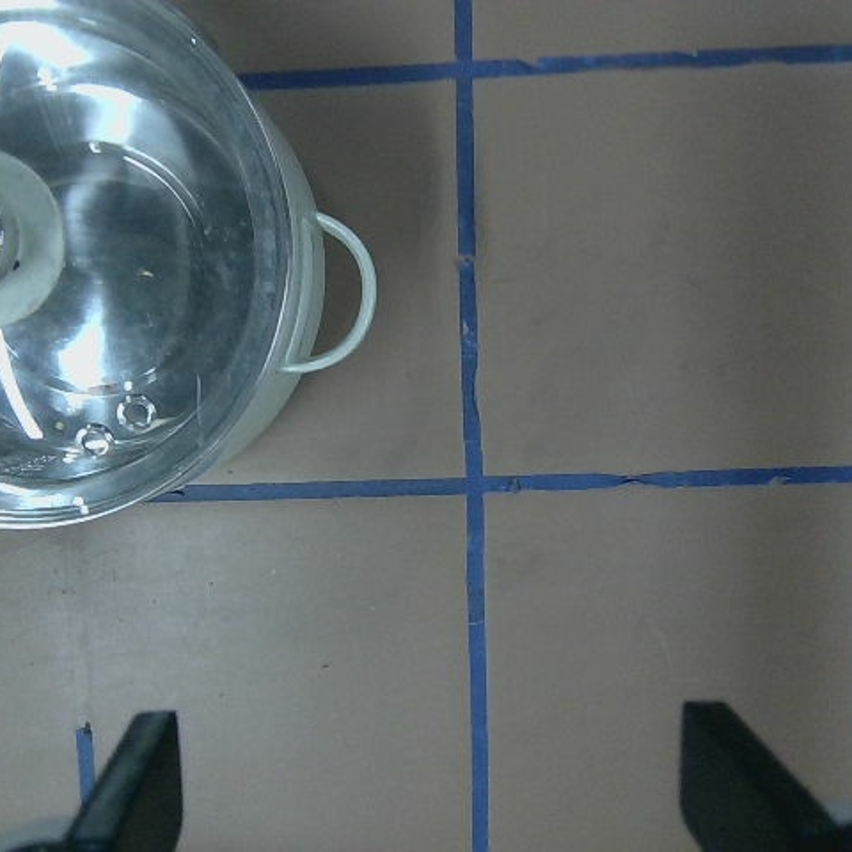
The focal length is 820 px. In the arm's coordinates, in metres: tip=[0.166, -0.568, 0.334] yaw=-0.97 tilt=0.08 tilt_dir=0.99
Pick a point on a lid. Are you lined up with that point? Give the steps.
Lid: pixel (43, 240)
Where the gripper would land: (407, 512)
Error right in the picture ≈ -0.139 m
Error up in the picture ≈ 0.129 m
Picture right, in the arm's axes = (cos(yaw), sin(yaw)) = (cos(-0.97), sin(-0.97)) = (0.565, -0.825)
Picture up, in the arm's axes = (-sin(yaw), cos(yaw)) = (0.825, 0.565)
Move = error right × picture right + error up × picture up = -0.139 × (0.565, -0.825) + 0.129 × (0.825, 0.565) = (0.028, 0.188) m
Target = tip + move = (0.166, -0.568) + (0.028, 0.188) = (0.194, -0.380) m
Length of the move = √(0.028² + 0.188²) = 0.190 m
Lined up (within 0.02 m)? 0.190 ≥ 0.02, so no
